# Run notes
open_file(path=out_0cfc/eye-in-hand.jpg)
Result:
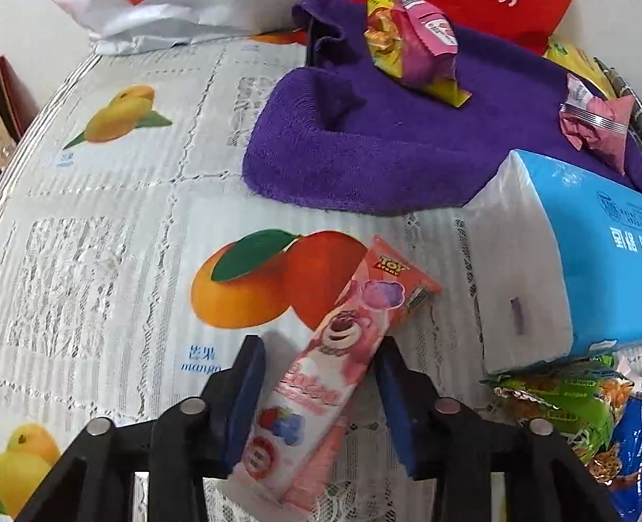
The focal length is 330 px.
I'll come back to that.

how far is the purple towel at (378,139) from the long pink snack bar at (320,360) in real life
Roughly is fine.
4 inches
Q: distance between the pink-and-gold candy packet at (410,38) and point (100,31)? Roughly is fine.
11 inches
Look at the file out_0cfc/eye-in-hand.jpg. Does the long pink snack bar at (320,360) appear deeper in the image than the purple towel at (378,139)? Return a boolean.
False
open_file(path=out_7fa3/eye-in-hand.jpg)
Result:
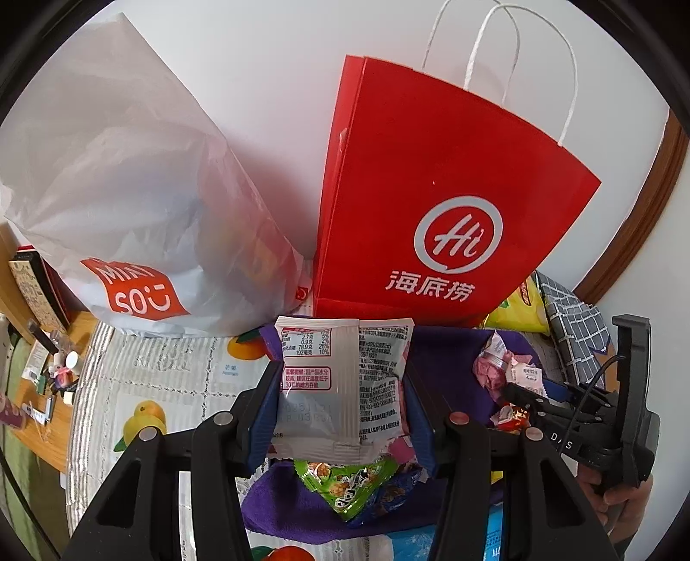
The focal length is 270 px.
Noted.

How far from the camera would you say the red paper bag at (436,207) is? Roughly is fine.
7 inches
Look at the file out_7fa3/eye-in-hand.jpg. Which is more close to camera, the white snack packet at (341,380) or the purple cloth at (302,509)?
The white snack packet
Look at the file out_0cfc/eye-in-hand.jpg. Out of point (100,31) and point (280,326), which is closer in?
Point (280,326)
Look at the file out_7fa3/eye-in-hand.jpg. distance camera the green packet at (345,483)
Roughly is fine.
6 inches
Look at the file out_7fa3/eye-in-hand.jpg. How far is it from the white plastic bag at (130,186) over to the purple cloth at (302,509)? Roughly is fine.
10 inches
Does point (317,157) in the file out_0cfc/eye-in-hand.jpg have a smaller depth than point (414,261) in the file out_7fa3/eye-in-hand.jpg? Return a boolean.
True
